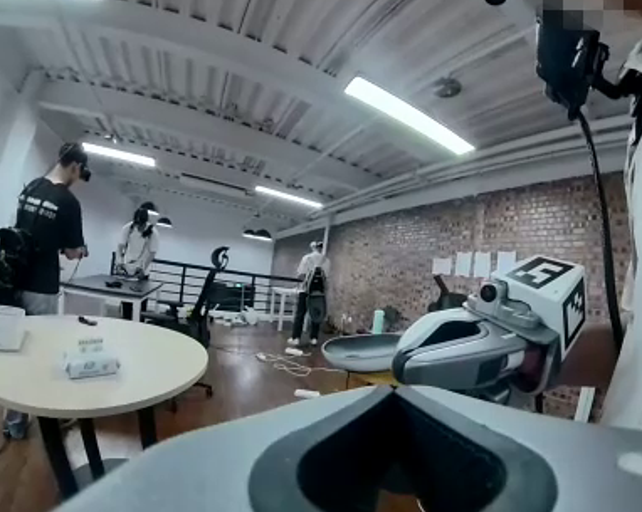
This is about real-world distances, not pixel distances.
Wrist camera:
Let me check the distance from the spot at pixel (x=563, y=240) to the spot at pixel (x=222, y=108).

That's roughly 4.15 m.

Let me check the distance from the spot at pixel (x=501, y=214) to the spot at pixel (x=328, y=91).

That's roughly 2.21 m.

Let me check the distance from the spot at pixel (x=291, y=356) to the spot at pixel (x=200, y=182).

That's roughly 4.07 m.

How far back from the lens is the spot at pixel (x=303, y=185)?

Roughly 5.56 m.

